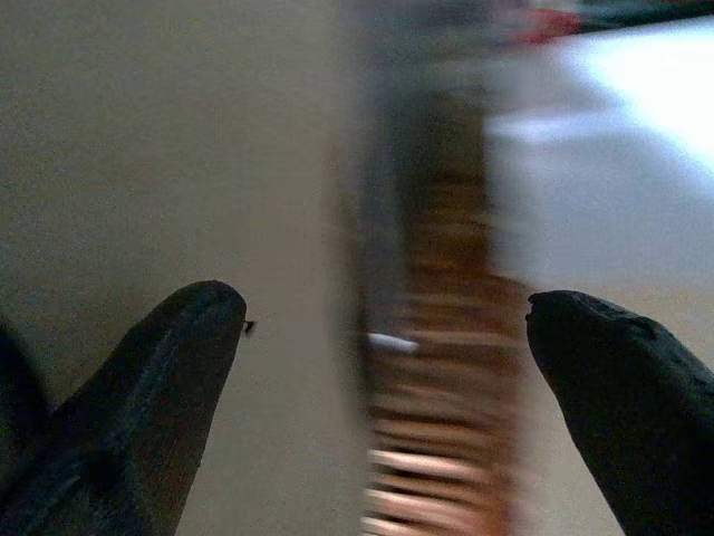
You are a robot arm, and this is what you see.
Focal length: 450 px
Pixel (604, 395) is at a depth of 3.0 inches.
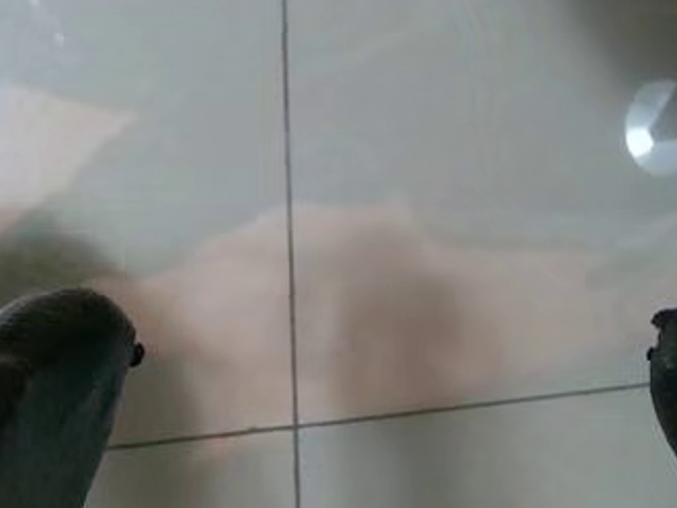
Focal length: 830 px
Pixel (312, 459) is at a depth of 25.7 inches.
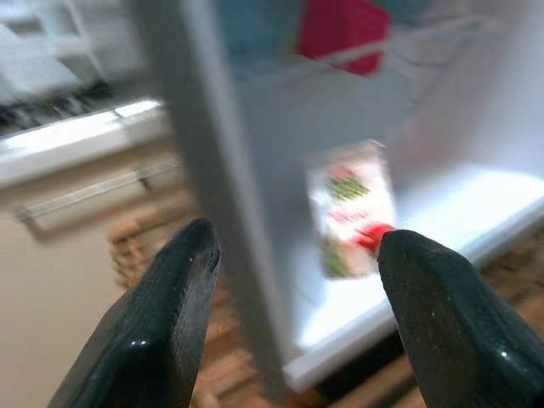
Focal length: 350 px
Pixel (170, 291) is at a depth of 2.6 inches.
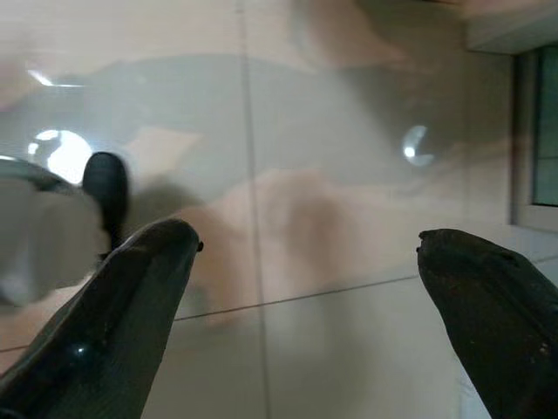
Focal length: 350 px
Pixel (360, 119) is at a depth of 31.1 inches.
